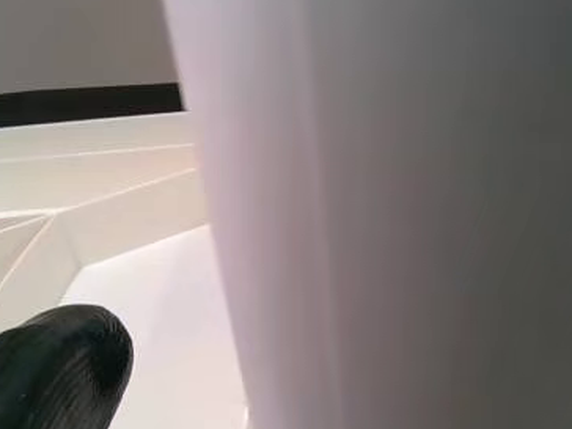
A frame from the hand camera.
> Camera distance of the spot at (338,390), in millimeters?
56 mm
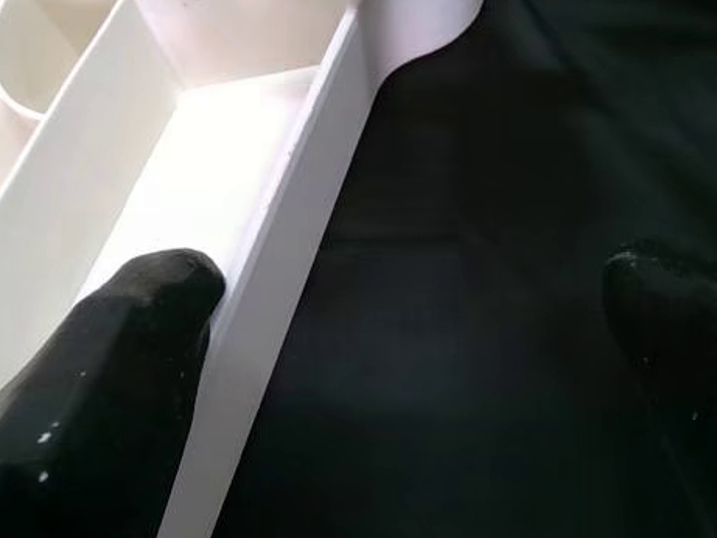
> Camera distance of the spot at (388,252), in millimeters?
137 mm
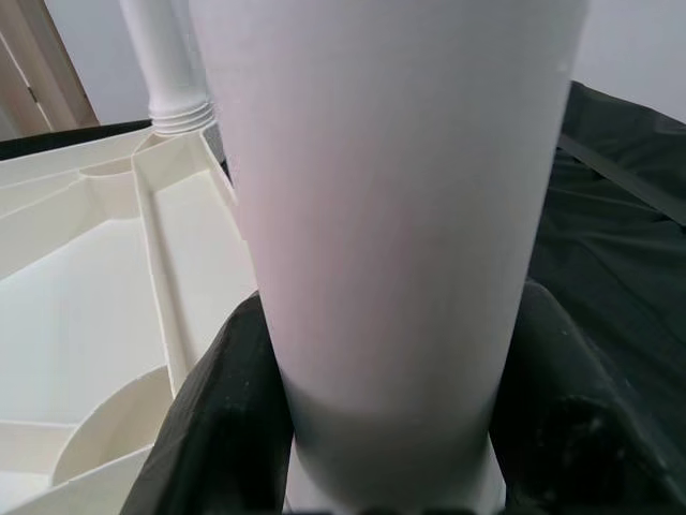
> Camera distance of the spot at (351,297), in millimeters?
51 mm
